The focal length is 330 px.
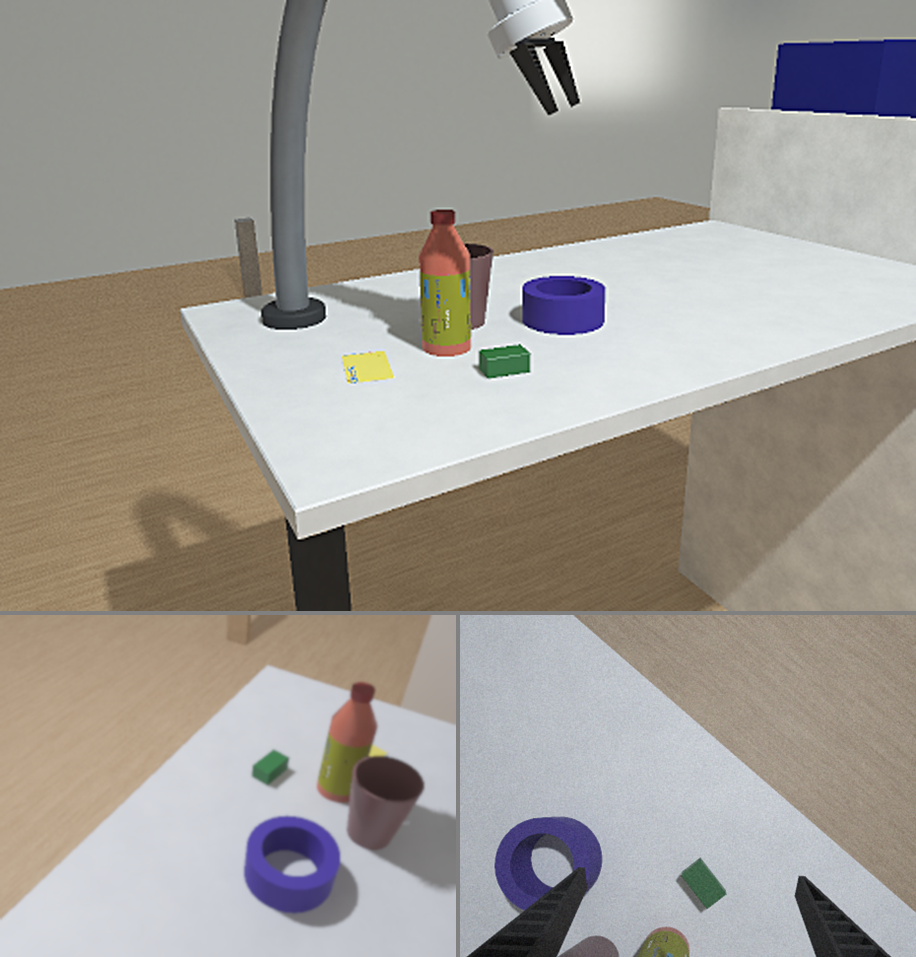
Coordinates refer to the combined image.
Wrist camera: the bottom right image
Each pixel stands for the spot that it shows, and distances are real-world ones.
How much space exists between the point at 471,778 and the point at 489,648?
175 mm

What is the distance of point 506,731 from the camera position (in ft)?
1.474

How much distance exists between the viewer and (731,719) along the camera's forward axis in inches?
54.37

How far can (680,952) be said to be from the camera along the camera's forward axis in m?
0.364

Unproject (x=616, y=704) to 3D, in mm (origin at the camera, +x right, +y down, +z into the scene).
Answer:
(-94, -107, 444)

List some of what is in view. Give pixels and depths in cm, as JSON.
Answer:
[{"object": "block", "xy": [703, 883], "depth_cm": 39.8}]

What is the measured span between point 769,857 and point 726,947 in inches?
5.13

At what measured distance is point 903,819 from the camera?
131.8 centimetres

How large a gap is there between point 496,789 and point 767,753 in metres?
1.097

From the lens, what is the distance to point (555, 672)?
0.451m

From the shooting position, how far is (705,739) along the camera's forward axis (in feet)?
1.428

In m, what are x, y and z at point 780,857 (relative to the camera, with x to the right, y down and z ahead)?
(0.121, 0.092, 0.420)

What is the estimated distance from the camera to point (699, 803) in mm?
430

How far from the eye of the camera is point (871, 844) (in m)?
1.317
